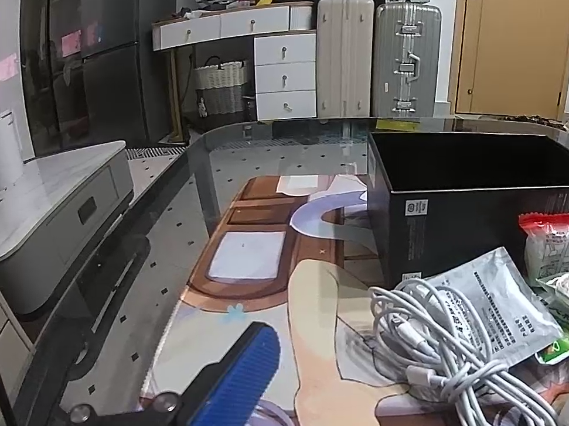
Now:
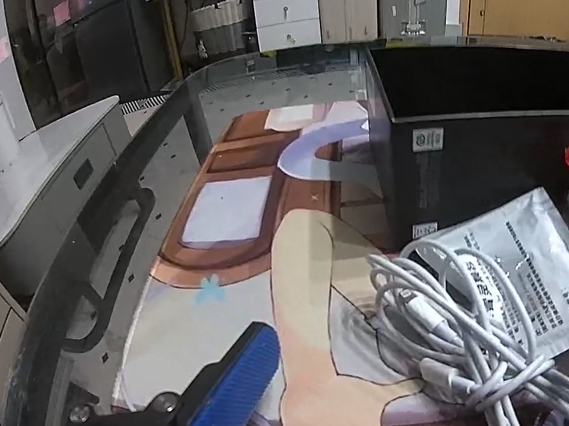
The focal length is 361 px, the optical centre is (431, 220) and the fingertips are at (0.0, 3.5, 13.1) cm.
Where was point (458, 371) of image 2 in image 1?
[435, 373]
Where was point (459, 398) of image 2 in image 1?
[436, 396]
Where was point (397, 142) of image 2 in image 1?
[394, 208]
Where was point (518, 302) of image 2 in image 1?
[482, 329]
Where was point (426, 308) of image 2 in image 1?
[411, 331]
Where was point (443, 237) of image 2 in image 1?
[426, 280]
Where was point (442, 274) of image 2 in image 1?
[424, 306]
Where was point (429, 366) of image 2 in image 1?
[413, 370]
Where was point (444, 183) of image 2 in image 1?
[428, 241]
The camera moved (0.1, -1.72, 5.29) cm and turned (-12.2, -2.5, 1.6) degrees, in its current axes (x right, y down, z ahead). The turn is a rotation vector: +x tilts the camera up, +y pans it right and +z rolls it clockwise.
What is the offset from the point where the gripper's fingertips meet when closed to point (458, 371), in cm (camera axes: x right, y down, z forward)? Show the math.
Same point in image 1: (435, 373)
Lens distortion: small
Without the rotation = (435, 373) rotated by (12.2, 2.5, -1.6) degrees = (453, 288)
Parallax in y = 288 - 371 = -83 px
Pixels from centre = 288 - 220 = 68 px
Depth = (focal length × move down - pixels from centre × move ahead) / parallax = (361 × (-1.72) - 68 × 5.29) / (-83) = (-620.92 - 359.72) / (-83) = -980.64 / (-83) = 11.8 cm
Right of the camera ≈ 0.9 cm
Down from the camera ≈ 5.3 cm
From the fingertips = (right, down, depth) - fingertips = (0.9, 5.3, 11.8) - (0.0, 3.5, 13.1) = (0.9, 1.8, -1.3) cm
Between the fingers? maybe
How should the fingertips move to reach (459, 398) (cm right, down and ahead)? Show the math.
Same point in image 1: (436, 396)
Lens distortion: noticeable, but triangulation still works here
Without the rotation = (436, 396) rotated by (12.2, 2.5, -1.6) degrees = (454, 308)
Parallax in y = 308 - 398 = -90 px
Pixels from centre = 308 - 220 = 88 px
Depth = (focal length × move down - pixels from centre × move ahead) / parallax = (361 × (-1.72) - 88 × 5.29) / (-90) = (-620.92 - 465.52) / (-90) = -1086.44 / (-90) = 12.1 cm
Right of the camera ≈ 1.0 cm
Down from the camera ≈ 6.6 cm
From the fingertips = (right, down, depth) - fingertips = (1.0, 6.6, 12.1) - (0.0, 3.5, 13.1) = (1.0, 3.1, -1.0) cm
Between the fingers? no
